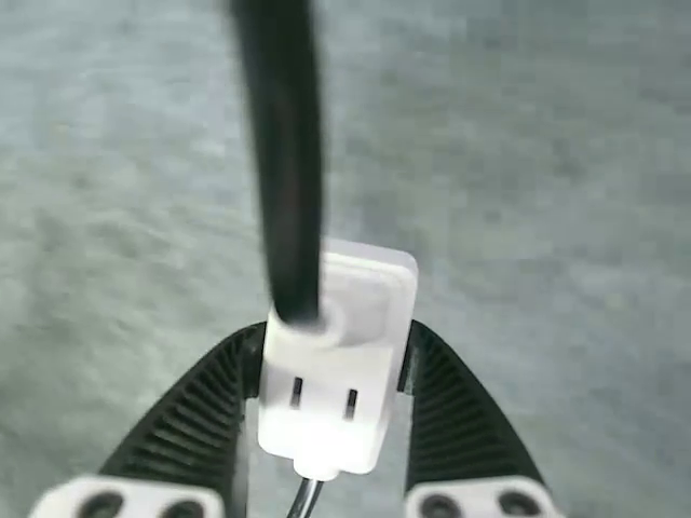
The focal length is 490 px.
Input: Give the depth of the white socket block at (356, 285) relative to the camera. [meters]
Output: 0.111 m
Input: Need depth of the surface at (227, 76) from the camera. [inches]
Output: 5.5 in
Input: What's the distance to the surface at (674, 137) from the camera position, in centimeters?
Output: 14.2 cm
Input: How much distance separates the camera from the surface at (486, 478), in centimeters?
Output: 8.0 cm
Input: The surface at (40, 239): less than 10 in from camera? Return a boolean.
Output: true
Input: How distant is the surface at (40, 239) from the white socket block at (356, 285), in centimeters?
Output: 11.9 cm
